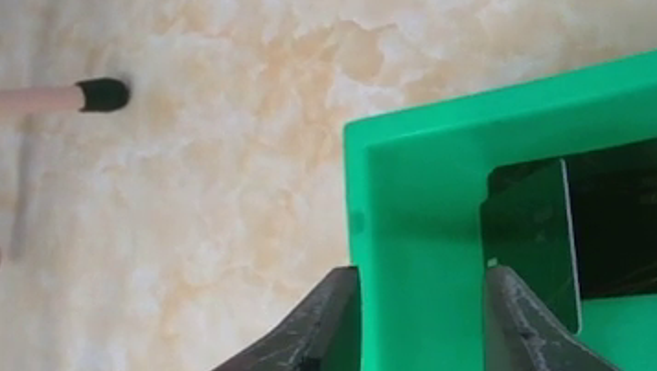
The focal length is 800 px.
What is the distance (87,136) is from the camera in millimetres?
499

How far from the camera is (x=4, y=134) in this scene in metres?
0.56

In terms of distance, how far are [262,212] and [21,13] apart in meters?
0.27

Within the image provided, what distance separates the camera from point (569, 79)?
22.6cm

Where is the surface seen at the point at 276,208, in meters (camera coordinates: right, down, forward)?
(-0.023, 0.011, 0.397)

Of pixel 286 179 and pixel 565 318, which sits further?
pixel 286 179

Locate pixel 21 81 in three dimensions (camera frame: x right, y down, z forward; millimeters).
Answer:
(-197, -68, 551)

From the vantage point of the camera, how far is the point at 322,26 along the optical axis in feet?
1.28

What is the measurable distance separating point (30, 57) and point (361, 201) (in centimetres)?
35.9

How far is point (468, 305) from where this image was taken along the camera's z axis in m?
0.30

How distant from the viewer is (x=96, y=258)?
0.48 m

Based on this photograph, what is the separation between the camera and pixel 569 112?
0.768 feet

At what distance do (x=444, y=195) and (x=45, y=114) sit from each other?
0.33 m

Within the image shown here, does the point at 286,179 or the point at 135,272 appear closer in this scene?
the point at 286,179

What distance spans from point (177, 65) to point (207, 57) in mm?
23

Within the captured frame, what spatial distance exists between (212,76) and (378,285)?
211 mm

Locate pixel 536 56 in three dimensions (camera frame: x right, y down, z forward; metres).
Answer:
(0.086, -0.053, 0.317)

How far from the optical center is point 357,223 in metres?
0.27

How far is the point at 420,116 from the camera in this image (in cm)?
25.8

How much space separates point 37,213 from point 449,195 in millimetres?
320

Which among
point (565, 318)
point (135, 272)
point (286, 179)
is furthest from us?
point (135, 272)

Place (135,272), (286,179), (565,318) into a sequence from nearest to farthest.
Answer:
(565,318)
(286,179)
(135,272)
